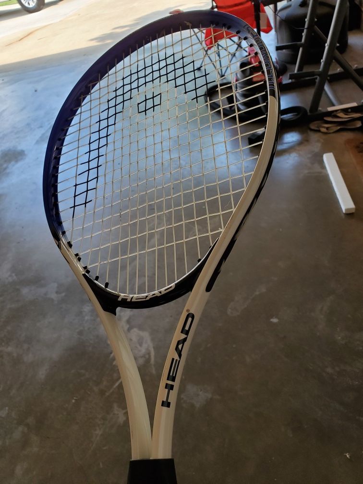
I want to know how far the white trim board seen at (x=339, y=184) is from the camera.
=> 266.6 cm
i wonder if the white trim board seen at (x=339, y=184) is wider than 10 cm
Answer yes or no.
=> no
